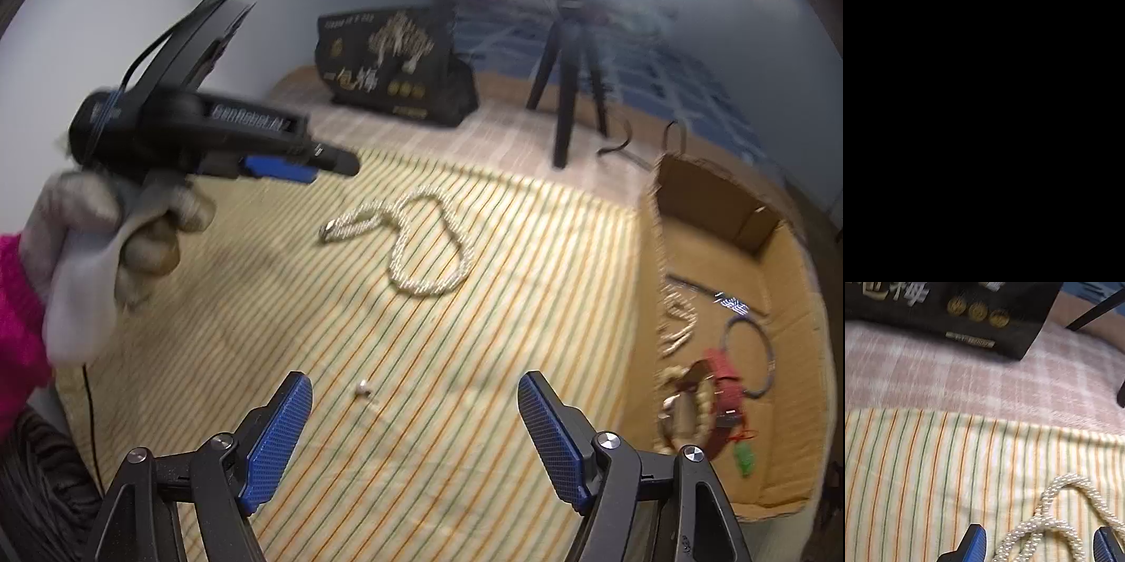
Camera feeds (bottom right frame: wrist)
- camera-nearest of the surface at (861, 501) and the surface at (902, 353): the surface at (861, 501)
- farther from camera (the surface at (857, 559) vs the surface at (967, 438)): the surface at (967, 438)
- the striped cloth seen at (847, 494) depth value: 6.0 inches
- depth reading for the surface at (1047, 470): 7.6 inches
